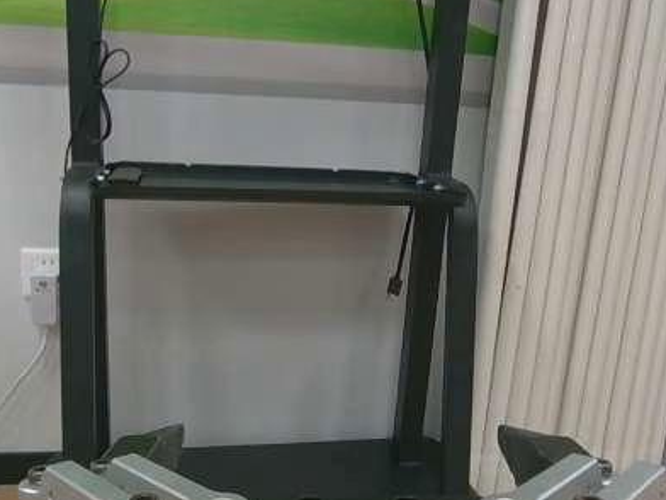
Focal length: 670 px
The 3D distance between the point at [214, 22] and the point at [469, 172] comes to 0.48m.
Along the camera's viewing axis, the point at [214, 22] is 1.03m out.
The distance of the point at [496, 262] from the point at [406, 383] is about 0.25m.
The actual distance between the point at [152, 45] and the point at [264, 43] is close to 0.17m.
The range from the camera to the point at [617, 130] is 1.03m.
